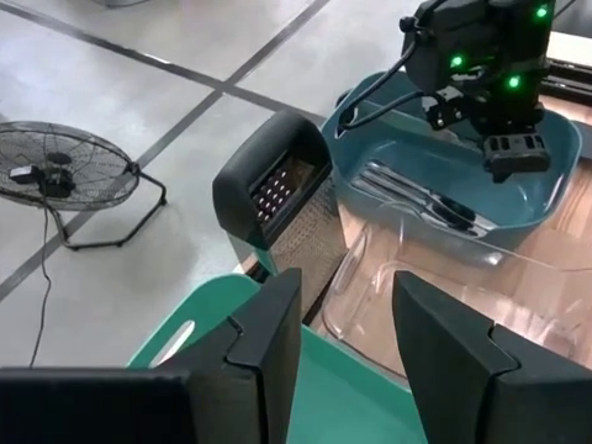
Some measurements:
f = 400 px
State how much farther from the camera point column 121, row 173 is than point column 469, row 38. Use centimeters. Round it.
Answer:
117
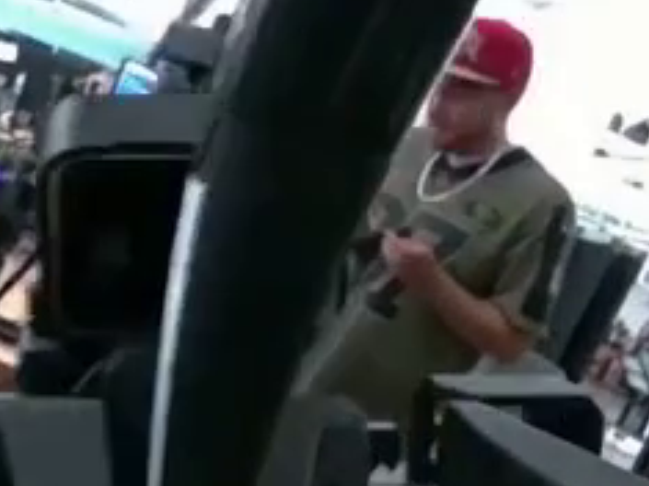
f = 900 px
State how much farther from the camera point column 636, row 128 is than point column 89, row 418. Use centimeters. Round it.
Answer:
502
